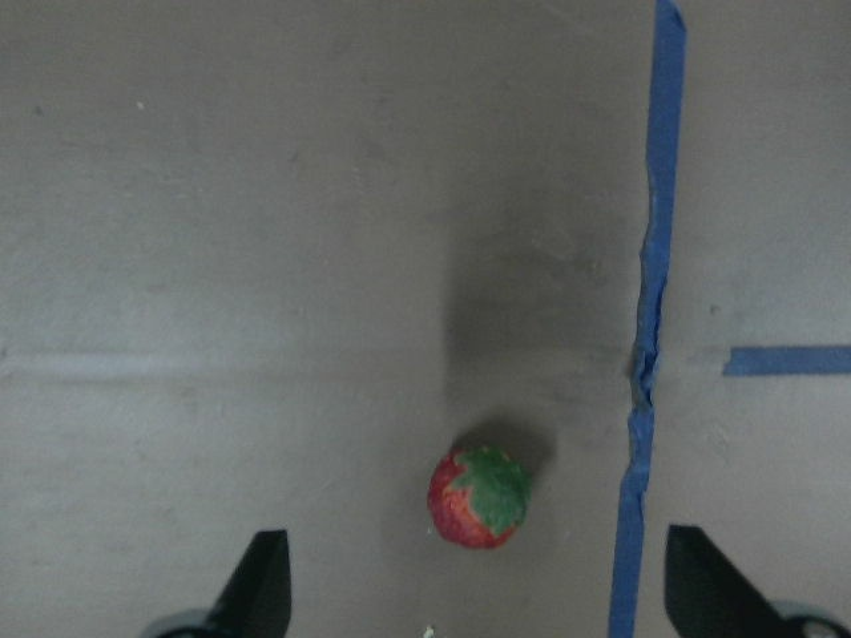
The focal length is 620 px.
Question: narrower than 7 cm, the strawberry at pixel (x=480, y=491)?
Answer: yes

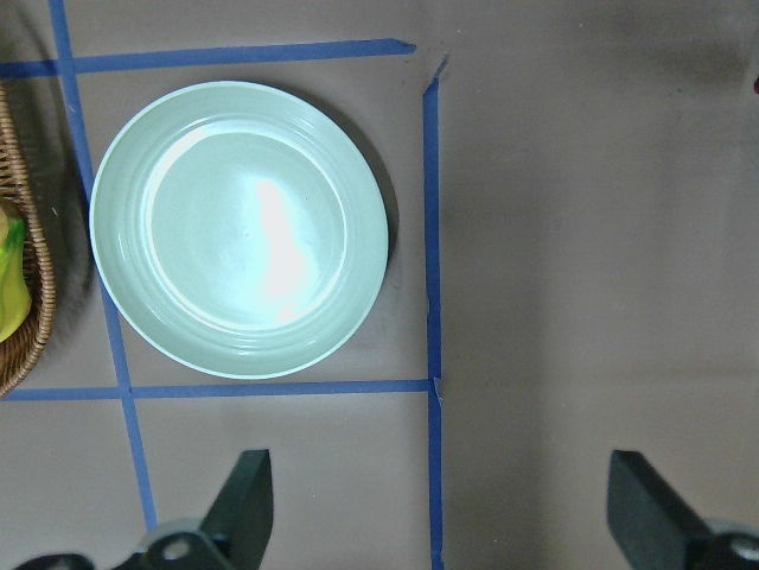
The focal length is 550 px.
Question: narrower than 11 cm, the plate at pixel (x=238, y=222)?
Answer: no

